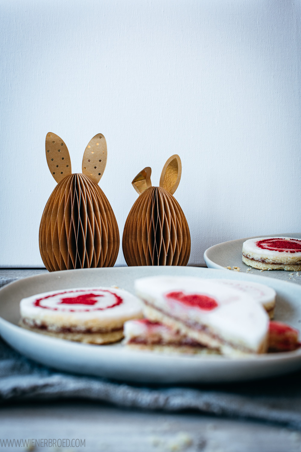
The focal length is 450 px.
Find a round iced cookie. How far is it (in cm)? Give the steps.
Pixel: (80, 314)
Opposite edges: (20, 315), (141, 312)
Size in the image = √((141 − 20)² + (315 − 312)²) = 121 px
True size ≈ 6.8 cm
Depth = focal length × true size / size in the image = 450 × 6.8 / 121 = 25.3 cm
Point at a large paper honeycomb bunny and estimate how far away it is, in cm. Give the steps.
Pixel: (78, 211)
Opposite edges: (59, 137), (79, 267)
Size in the image = √((79 − 59)² + (267 − 137)²) = 132 px
True size ≈ 12.0 cm
Depth = focal length × true size / size in the image = 450 × 12.0 / 132 = 40.9 cm
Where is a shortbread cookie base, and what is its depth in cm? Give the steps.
Pixel: (200, 334)
Opposite edges: (144, 310), (264, 352)
Size in the image = √((264 − 144)² + (352 − 310)²) = 127 px
True size ≈ 6.3 cm
Depth = focal length × true size / size in the image = 450 × 6.3 / 127 = 22.3 cm
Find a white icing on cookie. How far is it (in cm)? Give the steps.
Pixel: (208, 308)
Opposite edges: (136, 280), (266, 330)
Size in the image = √((266 − 136)² + (330 − 280)²) = 139 px
True size ≈ 7.2 cm
Depth = focal length × true size / size in the image = 450 × 7.2 / 139 = 23.3 cm
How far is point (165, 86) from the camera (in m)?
0.53
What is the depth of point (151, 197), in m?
0.43
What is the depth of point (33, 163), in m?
0.53
